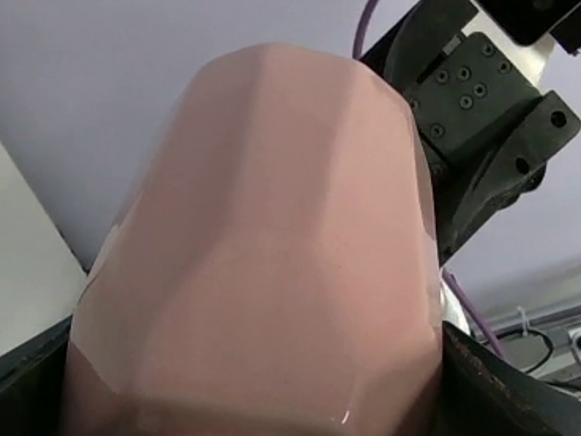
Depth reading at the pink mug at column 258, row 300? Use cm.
10.3

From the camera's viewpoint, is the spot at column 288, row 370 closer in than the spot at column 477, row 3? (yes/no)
yes

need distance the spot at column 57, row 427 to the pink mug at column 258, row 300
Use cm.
4.8

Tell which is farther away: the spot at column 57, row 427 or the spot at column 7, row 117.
spot at column 7, row 117

